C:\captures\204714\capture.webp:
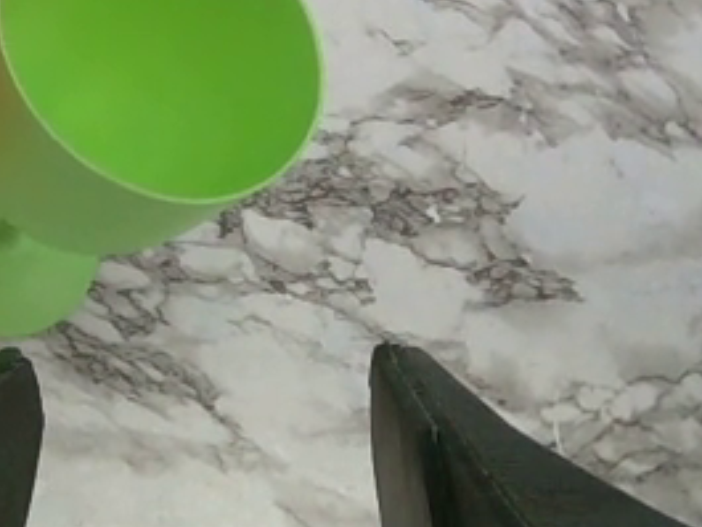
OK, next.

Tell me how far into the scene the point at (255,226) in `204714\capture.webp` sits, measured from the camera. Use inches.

17.1 inches.

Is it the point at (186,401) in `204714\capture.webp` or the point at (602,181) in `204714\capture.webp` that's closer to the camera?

The point at (186,401) in `204714\capture.webp`.

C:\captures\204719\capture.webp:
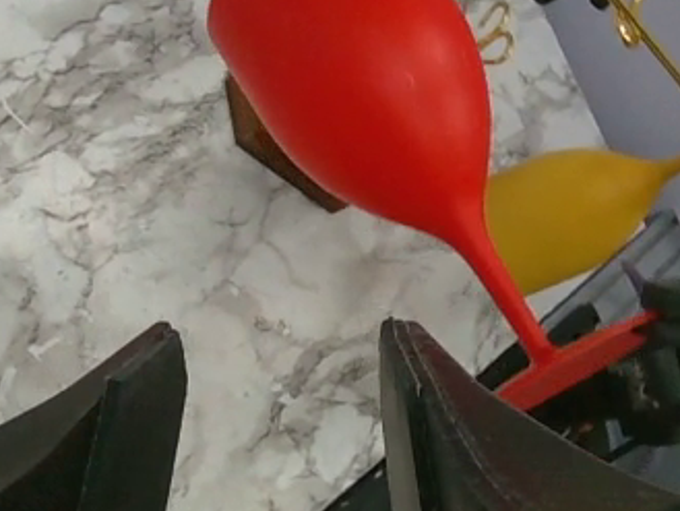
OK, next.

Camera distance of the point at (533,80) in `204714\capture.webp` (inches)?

21.6 inches.

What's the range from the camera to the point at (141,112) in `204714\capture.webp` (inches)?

12.4 inches.

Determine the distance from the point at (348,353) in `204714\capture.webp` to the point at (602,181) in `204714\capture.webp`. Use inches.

7.5 inches.

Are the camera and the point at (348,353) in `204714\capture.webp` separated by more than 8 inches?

Yep.

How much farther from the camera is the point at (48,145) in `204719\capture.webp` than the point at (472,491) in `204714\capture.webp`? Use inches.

14.6 inches.

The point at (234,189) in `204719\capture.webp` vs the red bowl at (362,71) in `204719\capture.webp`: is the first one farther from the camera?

Yep.

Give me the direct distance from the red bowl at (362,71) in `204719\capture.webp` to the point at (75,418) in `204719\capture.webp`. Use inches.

6.8 inches.

